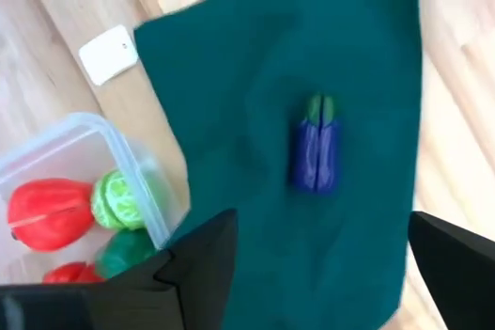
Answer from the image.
Moving the pale green leafy toy vegetable @ column 119, row 199 the greatest distance sideways to touch a side border, which border, right or left, would it touch? Right.
Counting objects from the left edge of the photo, would the pale green leafy toy vegetable @ column 119, row 199 be counted before the small dark blue toy eggplant @ column 316, row 153? Yes.
